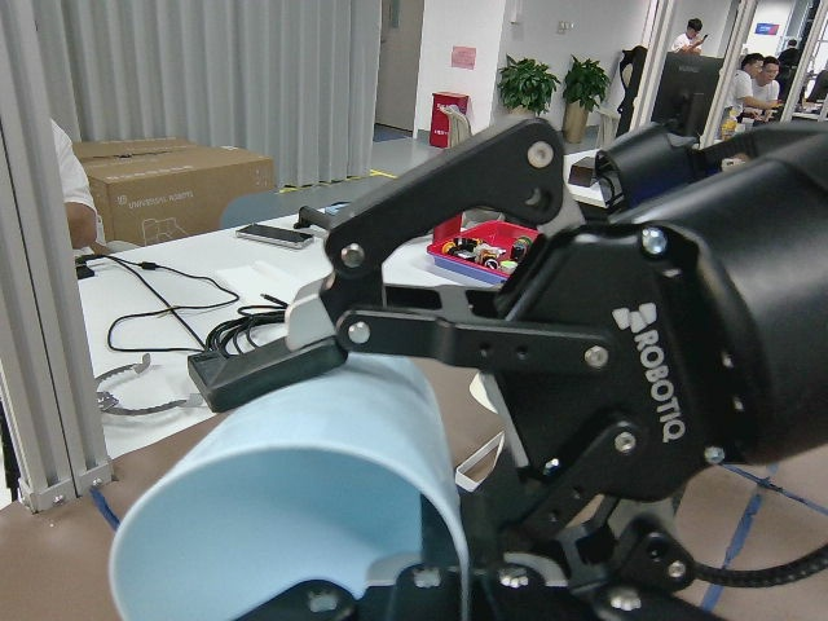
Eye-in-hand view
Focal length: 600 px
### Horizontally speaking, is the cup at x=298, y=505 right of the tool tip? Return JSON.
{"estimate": false}

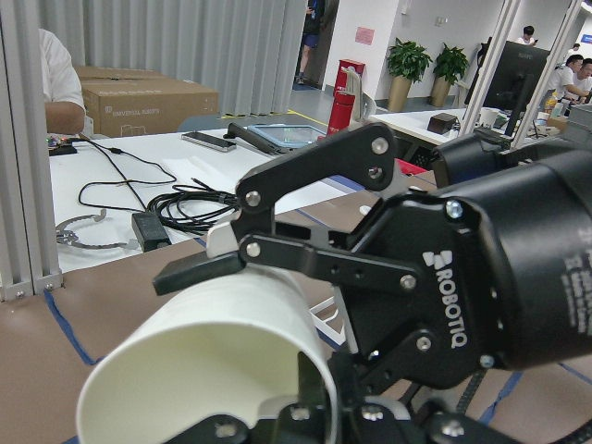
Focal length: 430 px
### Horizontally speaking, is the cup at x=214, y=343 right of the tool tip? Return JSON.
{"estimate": false}

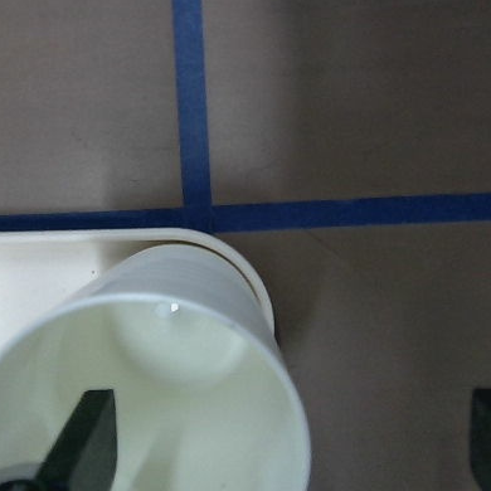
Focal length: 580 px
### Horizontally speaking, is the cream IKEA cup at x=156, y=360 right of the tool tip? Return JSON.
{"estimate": false}

